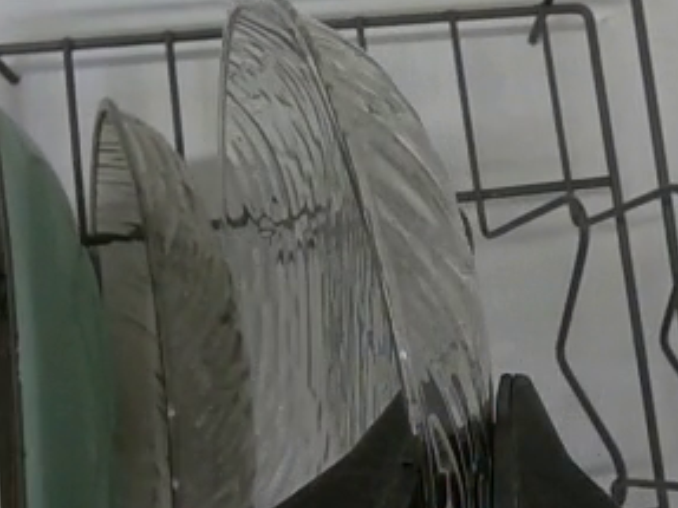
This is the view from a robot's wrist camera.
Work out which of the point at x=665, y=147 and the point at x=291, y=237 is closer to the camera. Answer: The point at x=291, y=237
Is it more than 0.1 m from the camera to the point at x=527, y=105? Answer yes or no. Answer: Yes
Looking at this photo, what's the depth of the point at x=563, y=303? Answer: 0.312 m
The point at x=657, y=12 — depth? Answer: 0.328 m
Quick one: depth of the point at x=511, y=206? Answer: 0.317 m
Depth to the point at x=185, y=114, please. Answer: 0.324 m
